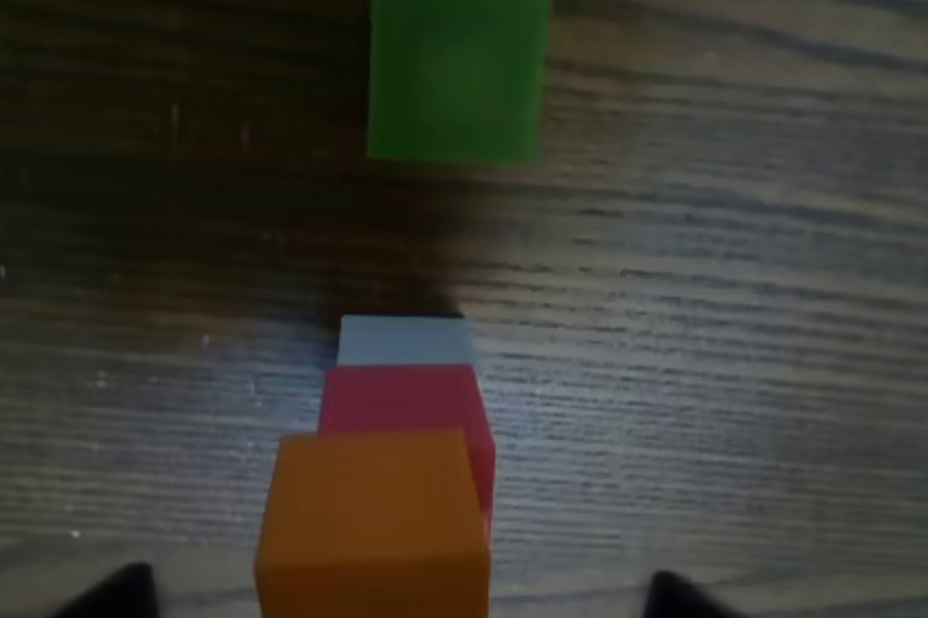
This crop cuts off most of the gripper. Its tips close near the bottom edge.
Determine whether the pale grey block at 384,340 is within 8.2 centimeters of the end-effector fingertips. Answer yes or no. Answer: Yes
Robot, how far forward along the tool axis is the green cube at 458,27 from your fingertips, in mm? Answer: Around 45 millimeters
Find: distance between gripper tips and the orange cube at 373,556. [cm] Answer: Around 2.3 centimeters
